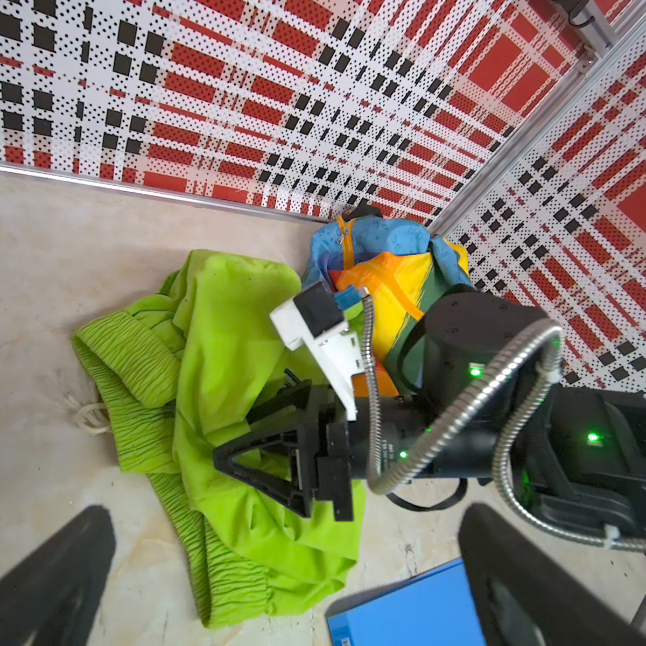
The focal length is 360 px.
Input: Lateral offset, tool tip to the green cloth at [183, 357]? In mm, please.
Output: Left 81mm.
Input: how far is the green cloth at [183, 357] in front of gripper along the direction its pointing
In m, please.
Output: 0.20m.
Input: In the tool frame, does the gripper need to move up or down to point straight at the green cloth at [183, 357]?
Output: Down.
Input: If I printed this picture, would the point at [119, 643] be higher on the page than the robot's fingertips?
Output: No.
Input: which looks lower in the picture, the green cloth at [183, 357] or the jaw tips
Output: The jaw tips.
